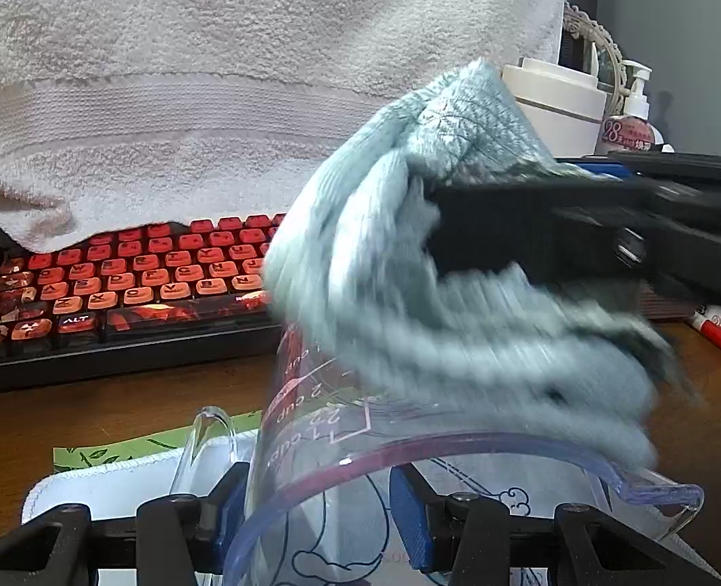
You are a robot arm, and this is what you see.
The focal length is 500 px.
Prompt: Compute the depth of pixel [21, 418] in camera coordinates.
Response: 18 centimetres

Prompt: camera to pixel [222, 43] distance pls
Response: 25 centimetres

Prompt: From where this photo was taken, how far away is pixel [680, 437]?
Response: 22 centimetres

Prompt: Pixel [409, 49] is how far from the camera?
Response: 30 centimetres

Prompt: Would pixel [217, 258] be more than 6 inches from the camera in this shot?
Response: Yes

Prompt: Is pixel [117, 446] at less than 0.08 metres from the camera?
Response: No

